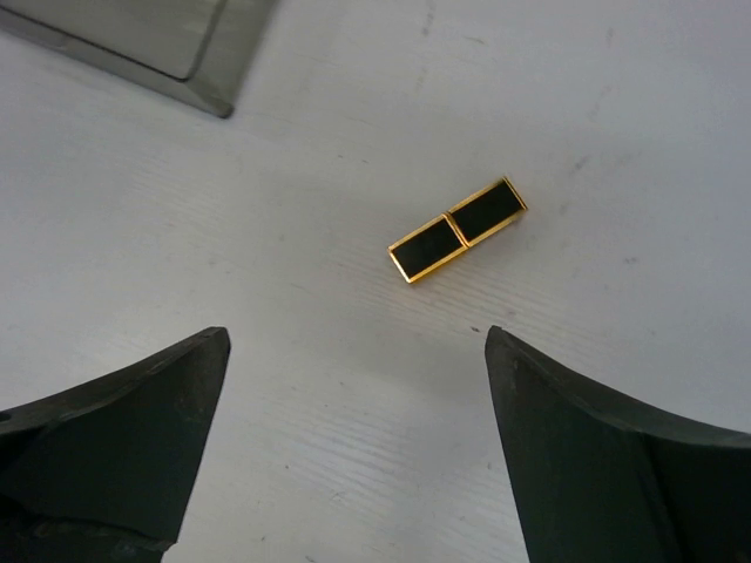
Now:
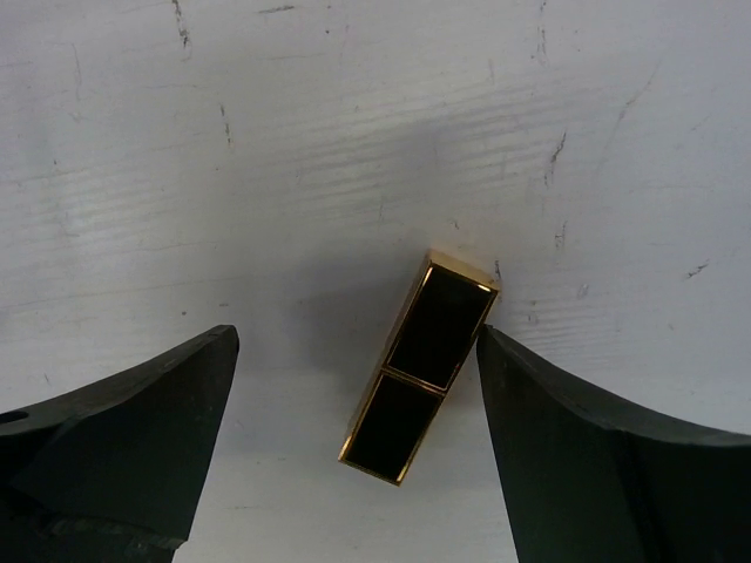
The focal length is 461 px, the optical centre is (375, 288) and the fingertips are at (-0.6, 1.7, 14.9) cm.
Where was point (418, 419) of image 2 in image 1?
[446, 251]
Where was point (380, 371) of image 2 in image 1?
[441, 216]
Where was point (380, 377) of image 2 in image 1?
[441, 218]
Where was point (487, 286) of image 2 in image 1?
[520, 200]
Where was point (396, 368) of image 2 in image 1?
[451, 217]
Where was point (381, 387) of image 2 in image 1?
[437, 224]
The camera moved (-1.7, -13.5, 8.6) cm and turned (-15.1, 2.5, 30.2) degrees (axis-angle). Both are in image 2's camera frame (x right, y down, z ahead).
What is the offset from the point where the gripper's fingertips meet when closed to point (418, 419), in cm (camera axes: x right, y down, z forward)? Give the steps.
In image 1: (446, 251)
Lens distortion: small
Without the rotation = (446, 251) rotated by (15.1, -2.5, -30.2) degrees = (368, 101)
Disparity in y = 101 - 419 = -318 px
Pixels from centre = 101 - 288 = -187 px
Depth = (focal length * move down - pixels from centre * move ahead) / disparity = (461 * (-13.5) - (-187) * 8.6) / (-318) = (-6223.5 - (-1608.2)) / (-318) = -4615.3 / (-318) = 14.5 cm
Right of the camera = (x - centre x) * depth / focal length = (418 - 375) * 14.5 / 461 = 1.4 cm
Down from the camera = (y - centre y) * depth / focal length = (419 - 288) * 14.5 / 461 = 4.1 cm
From the fingertips = (right, down, depth) - fingertips = (1.4, 4.1, 14.5) - (-0.6, 1.7, 14.9) = (2.0, 2.4, -0.4) cm
If I closed now, would that point be between the fingertips? maybe
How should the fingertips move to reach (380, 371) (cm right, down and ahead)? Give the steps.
In image 1: (441, 216)
Lens distortion: small
Without the rotation = (441, 216) rotated by (15.1, -2.5, -30.2) degrees = (344, 68)
Disparity in y = 68 - 371 = -303 px
Pixels from centre = 68 - 288 = -220 px
Depth = (focal length * move down - pixels from centre * move ahead) / disparity = (461 * (-13.5) - (-220) * 8.6) / (-303) = (-6223.5 - (-1892)) / (-303) = -4331.5 / (-303) = 14.3 cm
Right of the camera = (x - centre x) * depth / focal length = (380 - 375) * 14.3 / 461 = 0.2 cm
Down from the camera = (y - centre y) * depth / focal length = (371 - 288) * 14.3 / 461 = 2.6 cm
From the fingertips = (right, down, depth) - fingertips = (0.2, 2.6, 14.3) - (-0.6, 1.7, 14.9) = (0.8, 0.9, -0.6) cm
If I closed now, would that point be between the fingertips? yes
